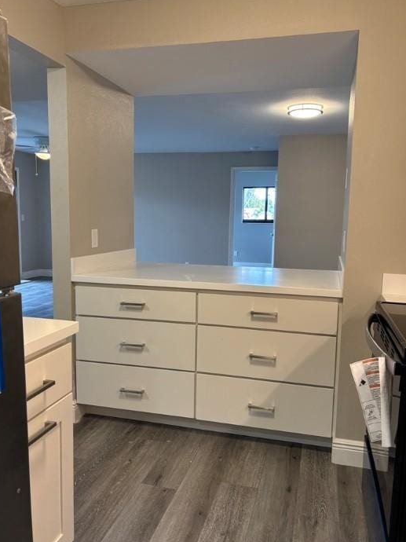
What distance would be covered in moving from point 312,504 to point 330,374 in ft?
1.98

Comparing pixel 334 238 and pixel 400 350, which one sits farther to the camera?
pixel 334 238

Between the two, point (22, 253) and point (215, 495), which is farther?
point (22, 253)

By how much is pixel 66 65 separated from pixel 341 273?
1.90m

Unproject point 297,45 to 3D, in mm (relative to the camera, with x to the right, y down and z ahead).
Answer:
(456, -1091, 2052)

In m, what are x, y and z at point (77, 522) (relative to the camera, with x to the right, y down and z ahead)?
(-0.50, 1.00, 1.67)

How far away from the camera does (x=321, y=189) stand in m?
5.33

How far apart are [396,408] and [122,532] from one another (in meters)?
1.15

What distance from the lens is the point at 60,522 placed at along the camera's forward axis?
1.33 m

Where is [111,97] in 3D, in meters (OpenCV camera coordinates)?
(-0.59, -1.11, 2.73)

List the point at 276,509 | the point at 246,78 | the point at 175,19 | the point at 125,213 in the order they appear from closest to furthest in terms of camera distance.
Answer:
the point at 276,509 < the point at 175,19 < the point at 246,78 < the point at 125,213

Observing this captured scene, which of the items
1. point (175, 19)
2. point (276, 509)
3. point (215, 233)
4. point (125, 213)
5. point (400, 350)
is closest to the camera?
point (400, 350)

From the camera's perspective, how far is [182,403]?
2.36 metres

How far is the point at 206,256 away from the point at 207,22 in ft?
18.3

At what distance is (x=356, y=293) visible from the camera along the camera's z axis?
203 cm

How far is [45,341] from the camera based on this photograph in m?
1.17

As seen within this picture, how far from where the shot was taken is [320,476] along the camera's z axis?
79.5 inches

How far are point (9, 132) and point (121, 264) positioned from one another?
2062mm

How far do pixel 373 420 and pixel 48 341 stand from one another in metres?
0.98

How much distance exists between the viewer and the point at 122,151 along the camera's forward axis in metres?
2.92

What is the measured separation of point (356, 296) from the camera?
203cm

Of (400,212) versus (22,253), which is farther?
(22,253)

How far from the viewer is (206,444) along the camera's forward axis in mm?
2290
